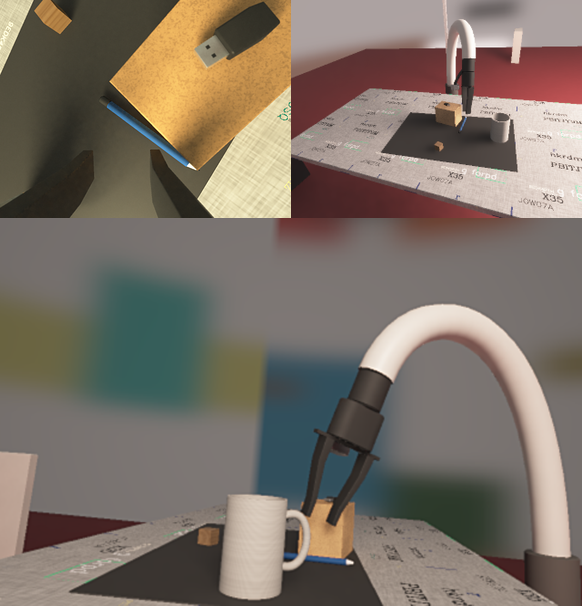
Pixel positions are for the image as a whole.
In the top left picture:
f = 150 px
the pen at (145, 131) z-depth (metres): 0.170
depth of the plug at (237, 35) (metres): 0.070
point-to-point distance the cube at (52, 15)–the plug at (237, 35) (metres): 0.220
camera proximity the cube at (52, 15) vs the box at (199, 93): box
